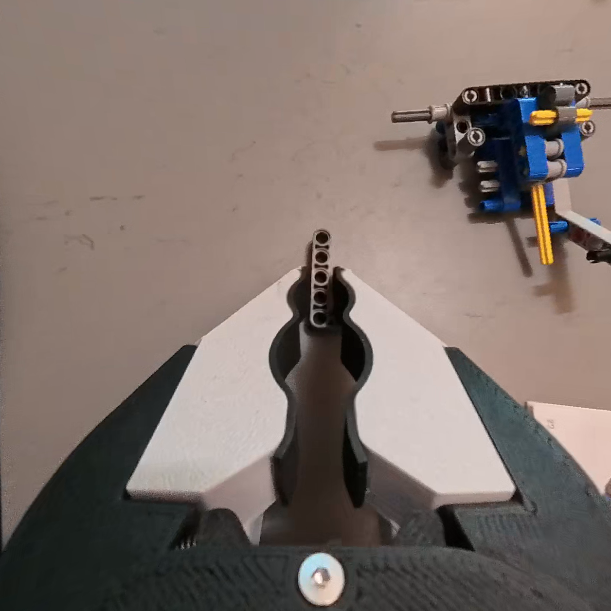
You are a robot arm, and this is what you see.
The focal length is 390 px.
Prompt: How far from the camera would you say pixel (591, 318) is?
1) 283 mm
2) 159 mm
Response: 2

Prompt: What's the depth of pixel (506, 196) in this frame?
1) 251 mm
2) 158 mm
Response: 2

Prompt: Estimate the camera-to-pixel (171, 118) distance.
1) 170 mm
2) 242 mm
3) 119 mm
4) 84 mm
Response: 1

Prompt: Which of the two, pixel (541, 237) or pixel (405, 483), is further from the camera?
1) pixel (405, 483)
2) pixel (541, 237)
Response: 2

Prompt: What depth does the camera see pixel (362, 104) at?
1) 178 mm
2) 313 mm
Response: 1

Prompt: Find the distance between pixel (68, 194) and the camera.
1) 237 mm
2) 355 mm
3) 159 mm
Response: 3

